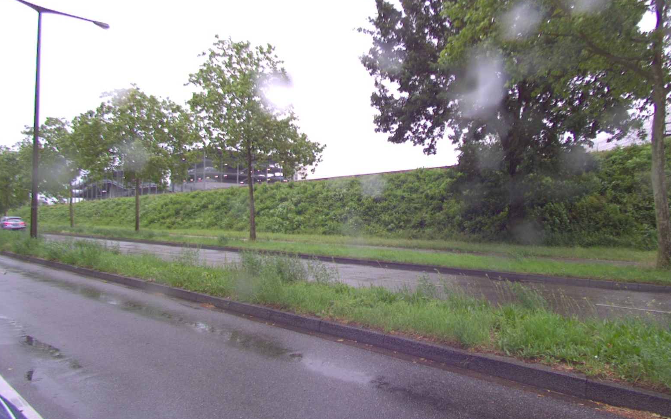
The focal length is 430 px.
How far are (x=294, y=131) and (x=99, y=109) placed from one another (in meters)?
20.5

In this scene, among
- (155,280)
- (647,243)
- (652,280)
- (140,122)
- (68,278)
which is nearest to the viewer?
(155,280)

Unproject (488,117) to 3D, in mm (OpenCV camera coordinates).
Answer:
(6711, -3924, 18567)

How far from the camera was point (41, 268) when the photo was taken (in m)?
13.5

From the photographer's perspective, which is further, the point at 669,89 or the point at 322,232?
the point at 322,232

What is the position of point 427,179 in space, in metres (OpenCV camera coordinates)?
(7.67, -2.47, 35.76)

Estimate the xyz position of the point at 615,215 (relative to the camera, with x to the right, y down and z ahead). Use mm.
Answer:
(14598, 302, 21828)

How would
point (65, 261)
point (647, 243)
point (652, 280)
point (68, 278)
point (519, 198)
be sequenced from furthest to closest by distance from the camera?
point (519, 198) → point (647, 243) → point (65, 261) → point (68, 278) → point (652, 280)

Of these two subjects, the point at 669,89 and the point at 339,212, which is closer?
the point at 669,89

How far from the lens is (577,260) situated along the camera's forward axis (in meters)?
16.2

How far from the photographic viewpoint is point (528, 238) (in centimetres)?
2315

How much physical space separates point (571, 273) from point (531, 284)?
101 centimetres

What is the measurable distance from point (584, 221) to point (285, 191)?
98.5 ft

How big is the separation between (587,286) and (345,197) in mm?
29369

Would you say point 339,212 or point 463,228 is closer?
point 463,228

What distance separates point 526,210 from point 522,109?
5.55 m

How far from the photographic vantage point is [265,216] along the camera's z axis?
43387 mm

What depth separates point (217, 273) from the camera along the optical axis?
9.52 m

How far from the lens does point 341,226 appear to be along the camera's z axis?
1356 inches

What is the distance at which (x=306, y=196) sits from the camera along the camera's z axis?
141 feet

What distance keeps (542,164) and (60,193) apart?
5503 cm

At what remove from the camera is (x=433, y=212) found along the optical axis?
30.7 metres

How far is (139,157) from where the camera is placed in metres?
30.4
